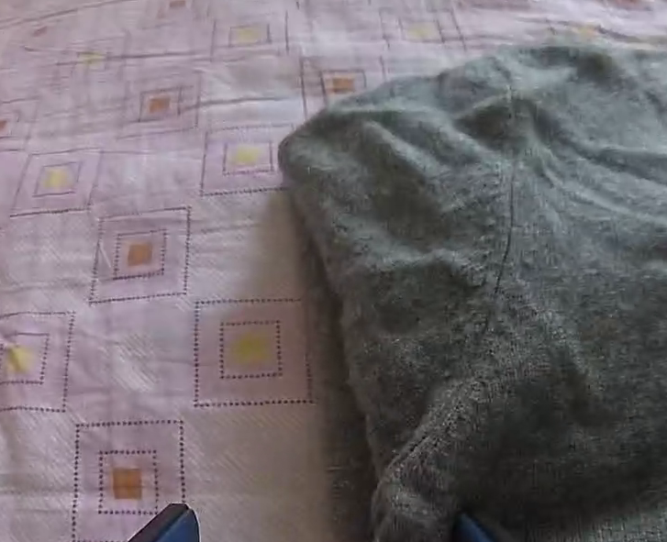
**How far does the folded grey knit garment seen at (637, 322) sit from the surface at (486, 278)? Roughly is fine.**
4 cm

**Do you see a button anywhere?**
no

